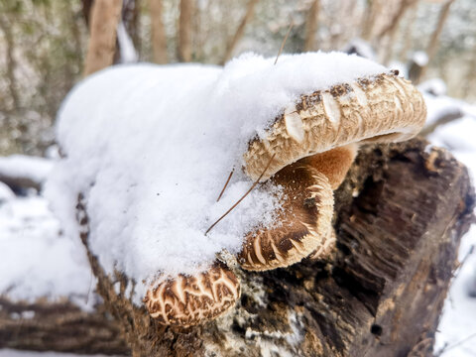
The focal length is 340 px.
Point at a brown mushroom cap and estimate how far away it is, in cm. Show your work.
Pixel: (339, 121)
Opposite edges: (244, 155), (420, 95)
Apparent size = √((420 − 244)² + (155 − 95)²) = 186 px
Physical size ≈ 8.2 cm
Distance = focal length × physical size / apparent size = 340 × 8.2 / 186 = 15.0 cm
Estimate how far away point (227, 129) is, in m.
0.176
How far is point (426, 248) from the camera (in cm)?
21.5
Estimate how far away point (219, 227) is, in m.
0.169
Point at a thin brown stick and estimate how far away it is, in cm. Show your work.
Pixel: (243, 195)
Opposite edges: (206, 234), (275, 154)
Apparent size = √((275 − 206)² + (234 − 154)²) = 106 px
Physical size ≈ 5.0 cm
Distance = focal length × physical size / apparent size = 340 × 5.0 / 106 = 16.0 cm
